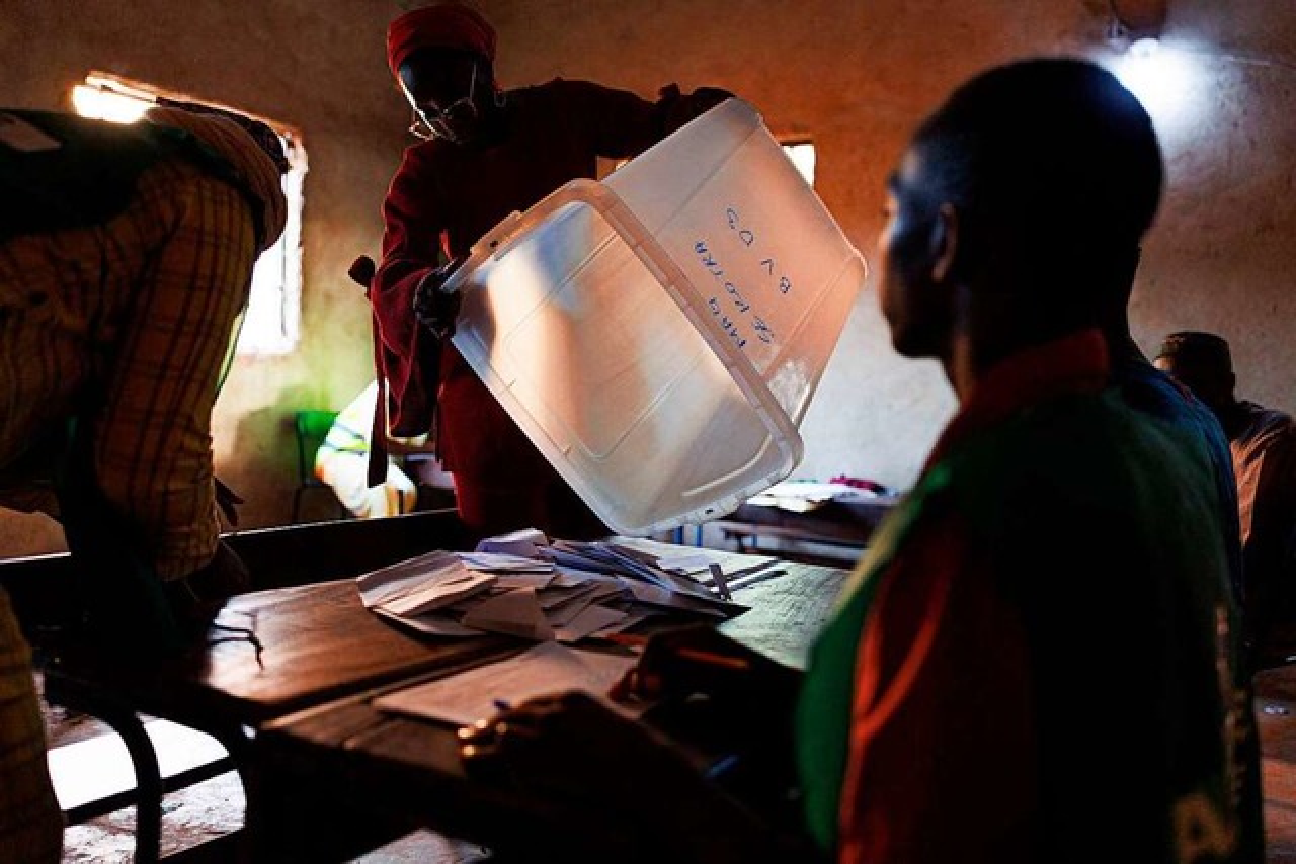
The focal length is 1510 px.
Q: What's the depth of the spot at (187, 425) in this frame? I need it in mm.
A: 1776 mm
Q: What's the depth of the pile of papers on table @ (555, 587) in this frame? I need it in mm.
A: 2001 mm
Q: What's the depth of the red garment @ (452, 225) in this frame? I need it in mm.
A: 2670 mm
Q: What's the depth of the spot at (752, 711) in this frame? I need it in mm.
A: 1541 mm
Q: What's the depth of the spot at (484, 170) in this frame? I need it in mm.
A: 2630 mm
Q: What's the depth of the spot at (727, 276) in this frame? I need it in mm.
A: 2140 mm
